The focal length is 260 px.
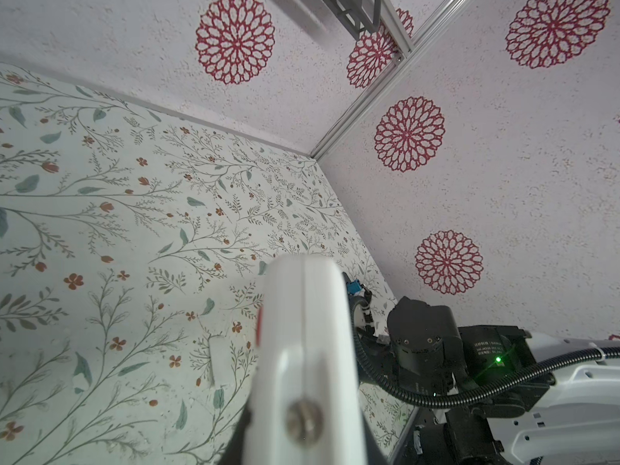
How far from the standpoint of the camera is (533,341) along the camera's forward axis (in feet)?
0.99

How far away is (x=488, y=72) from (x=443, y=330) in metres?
0.71

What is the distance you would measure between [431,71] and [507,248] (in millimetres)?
508

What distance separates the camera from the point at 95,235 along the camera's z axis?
0.32 metres

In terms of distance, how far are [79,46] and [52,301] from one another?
403 mm

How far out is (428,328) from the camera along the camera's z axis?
273 millimetres

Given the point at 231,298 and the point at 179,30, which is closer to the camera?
the point at 231,298

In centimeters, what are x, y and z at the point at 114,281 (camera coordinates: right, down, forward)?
(-23.2, 5.5, 30.3)

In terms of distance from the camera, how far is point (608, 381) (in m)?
0.27

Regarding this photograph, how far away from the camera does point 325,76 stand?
0.73 meters

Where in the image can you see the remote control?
(303,322)

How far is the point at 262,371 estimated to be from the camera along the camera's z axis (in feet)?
0.21

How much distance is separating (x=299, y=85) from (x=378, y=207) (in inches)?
16.78

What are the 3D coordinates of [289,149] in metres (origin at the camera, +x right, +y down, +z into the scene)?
(-0.071, -0.254, 0.851)

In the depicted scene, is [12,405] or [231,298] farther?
[231,298]

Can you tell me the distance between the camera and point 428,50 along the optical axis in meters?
0.76

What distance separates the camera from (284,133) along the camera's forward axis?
2.724 ft

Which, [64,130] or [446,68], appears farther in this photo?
[446,68]
